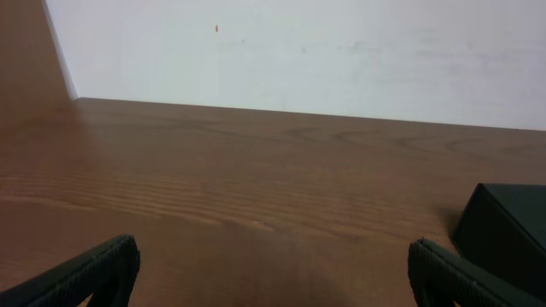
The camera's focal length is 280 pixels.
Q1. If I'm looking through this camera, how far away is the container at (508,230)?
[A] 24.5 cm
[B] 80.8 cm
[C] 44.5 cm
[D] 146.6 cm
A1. A

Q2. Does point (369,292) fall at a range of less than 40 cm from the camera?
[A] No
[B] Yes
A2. B

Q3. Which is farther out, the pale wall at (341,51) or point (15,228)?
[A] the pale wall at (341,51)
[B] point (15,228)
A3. A

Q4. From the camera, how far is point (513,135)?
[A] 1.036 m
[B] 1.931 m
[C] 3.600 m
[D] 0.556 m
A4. D

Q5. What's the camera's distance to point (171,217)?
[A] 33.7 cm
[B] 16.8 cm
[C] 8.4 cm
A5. A

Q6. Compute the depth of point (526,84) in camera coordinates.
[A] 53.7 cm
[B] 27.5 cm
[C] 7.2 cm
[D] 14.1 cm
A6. A

